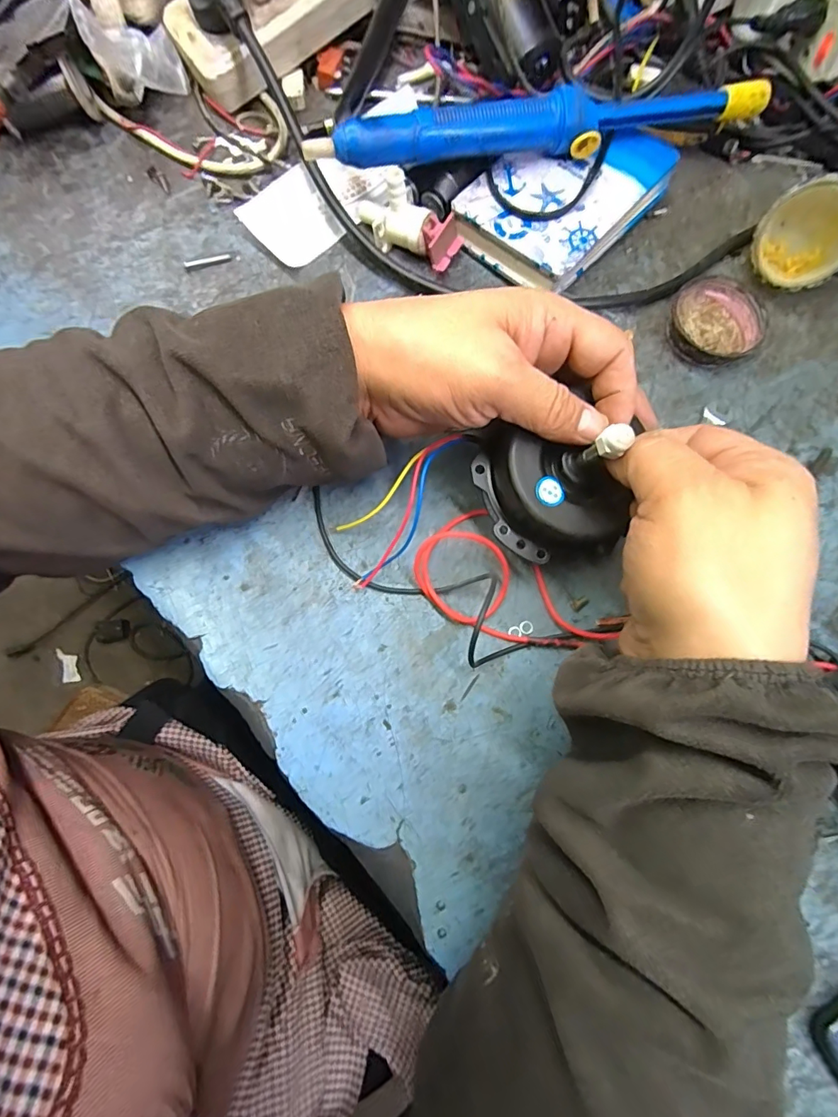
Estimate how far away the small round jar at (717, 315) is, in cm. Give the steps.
Edge pixels: (669, 322), (765, 322)
Physical size ≈ 6.7 cm
Size in pixels = 765 − 669 = 96 px
Focal length ≈ 480 px
Depth = focal length × physical size ÷ size in pixels = 480 × 6.7 ÷ 96 = 33.5 cm
